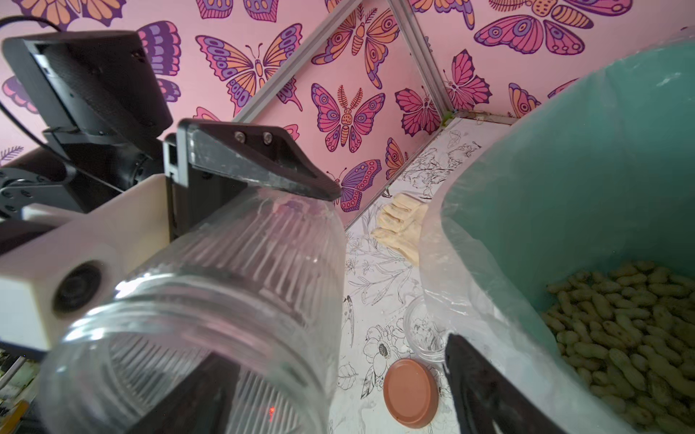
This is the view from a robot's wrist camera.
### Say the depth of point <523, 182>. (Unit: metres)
That's 0.216 m.

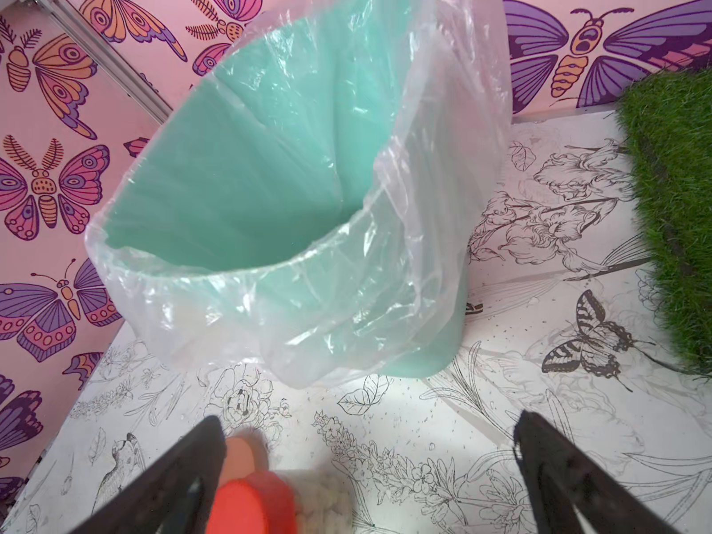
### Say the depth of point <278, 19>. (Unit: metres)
That's 0.238 m.

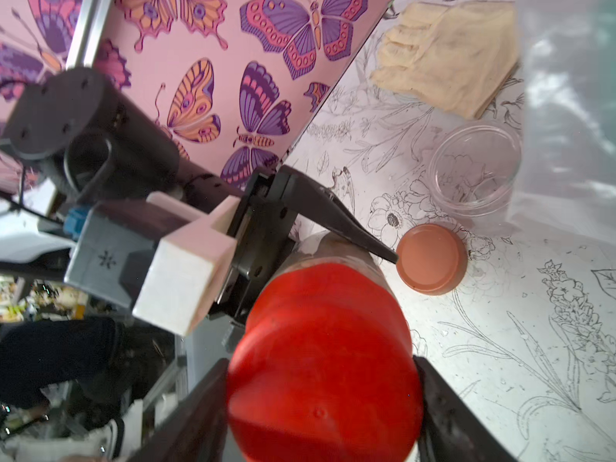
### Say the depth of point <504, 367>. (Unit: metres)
That's 0.252 m.

